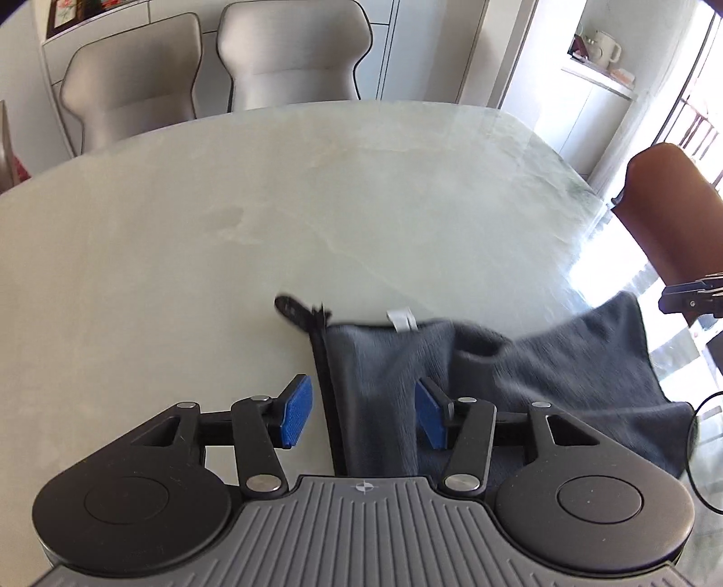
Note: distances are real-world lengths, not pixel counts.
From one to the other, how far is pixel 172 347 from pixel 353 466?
158 mm

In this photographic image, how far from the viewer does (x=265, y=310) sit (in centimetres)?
25.6

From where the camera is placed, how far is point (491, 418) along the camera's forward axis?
0.276ft

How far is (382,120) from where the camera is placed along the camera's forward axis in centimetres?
44.9

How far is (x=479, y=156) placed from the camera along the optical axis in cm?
43.1

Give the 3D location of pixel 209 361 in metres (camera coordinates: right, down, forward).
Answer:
(-0.112, 0.043, 0.227)

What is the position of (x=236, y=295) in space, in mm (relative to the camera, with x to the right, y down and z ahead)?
(-101, -6, 260)

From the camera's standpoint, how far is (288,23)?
0.702 meters

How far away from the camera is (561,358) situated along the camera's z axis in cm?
24.1

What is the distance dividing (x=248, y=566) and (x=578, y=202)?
1.768ft

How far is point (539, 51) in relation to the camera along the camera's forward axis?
2.840 ft

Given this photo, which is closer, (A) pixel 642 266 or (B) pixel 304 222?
(B) pixel 304 222

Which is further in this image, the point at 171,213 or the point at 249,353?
the point at 171,213

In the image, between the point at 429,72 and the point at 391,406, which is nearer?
the point at 391,406

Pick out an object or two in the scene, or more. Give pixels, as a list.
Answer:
- brown chair (668, 211)

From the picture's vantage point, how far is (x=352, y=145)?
39.9 centimetres

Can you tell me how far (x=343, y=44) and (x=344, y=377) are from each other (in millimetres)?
994

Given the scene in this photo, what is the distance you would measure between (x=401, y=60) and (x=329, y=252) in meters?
1.186
